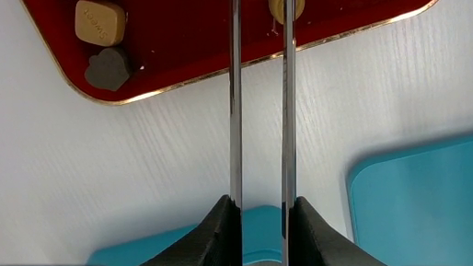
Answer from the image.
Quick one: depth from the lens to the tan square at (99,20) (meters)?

0.210 m from the camera.

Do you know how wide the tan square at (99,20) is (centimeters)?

2.7 cm, roughly.

